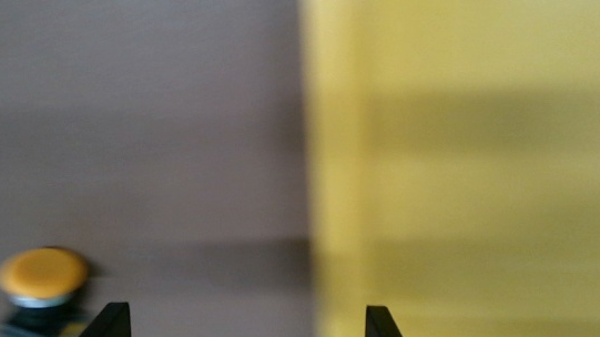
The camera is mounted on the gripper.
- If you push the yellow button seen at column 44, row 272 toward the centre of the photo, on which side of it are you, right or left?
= left
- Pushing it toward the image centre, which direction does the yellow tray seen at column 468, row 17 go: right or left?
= left
